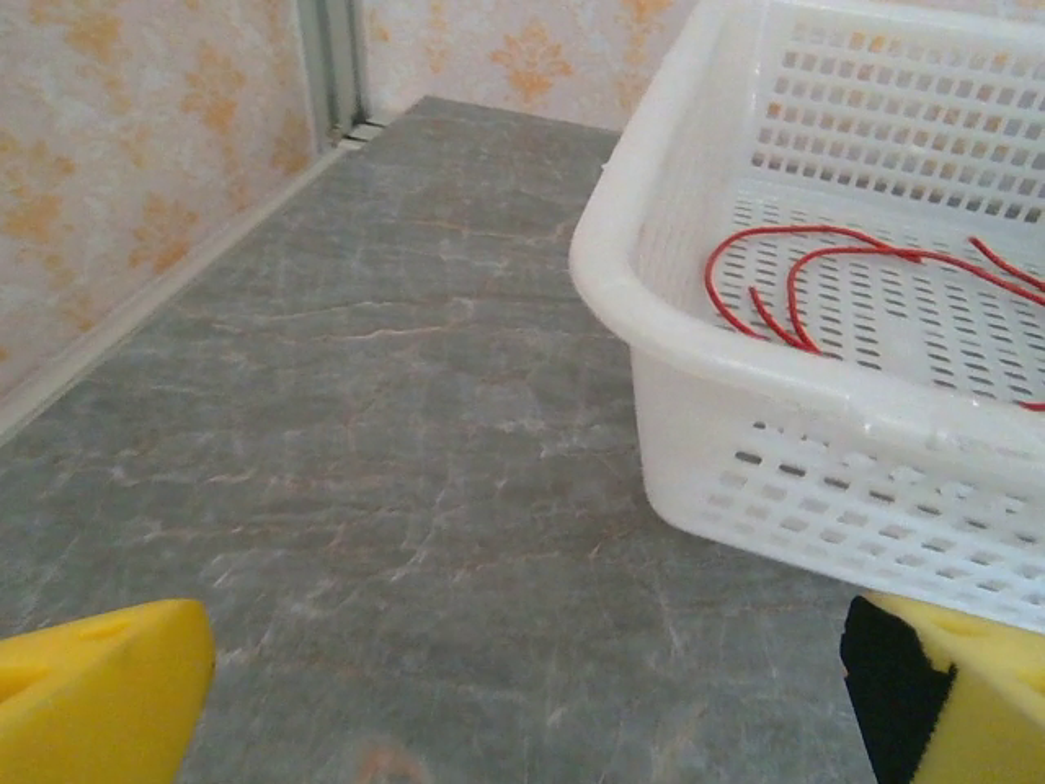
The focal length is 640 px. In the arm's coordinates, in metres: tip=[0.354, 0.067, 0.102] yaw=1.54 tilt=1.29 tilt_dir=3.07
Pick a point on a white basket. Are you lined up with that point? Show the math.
White basket: pixel (887, 121)
Going straight down, the gripper lands: below the image
Offset right in the image: about 0.214 m
Offset up in the image: about 0.330 m
Image right, in the arm's axes = (cos(yaw), sin(yaw)) = (cos(1.54), sin(1.54)) = (0.031, 1.000)
Image up, in the arm's axes = (-sin(yaw), cos(yaw)) = (-1.000, 0.031)
Move = offset right * image right + offset up * image up = 0.214 * (0.031, 1.000) + 0.330 * (-1.000, 0.031) = (-0.323, 0.224) m
Goal = tip + move = (0.354, 0.067) + (-0.323, 0.224) = (0.031, 0.291) m
Distance to move = sqrt((-0.323)^2 + 0.224^2) = 0.393 m
Lined up (within 0.02 m)? 0.393 >= 0.02, so no
